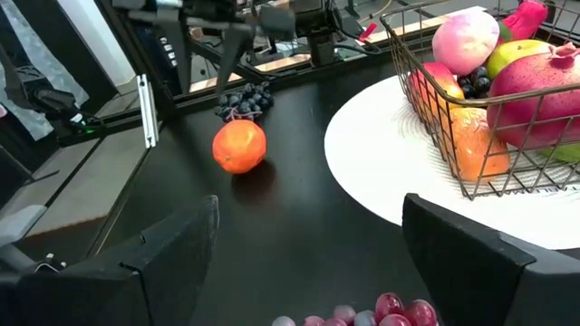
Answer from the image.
camera frame (x right, y up, z backward): where is the yellow-green apple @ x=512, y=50 relative to the fingertip point, in centimetres? (26.7, 15.5, -24.9)
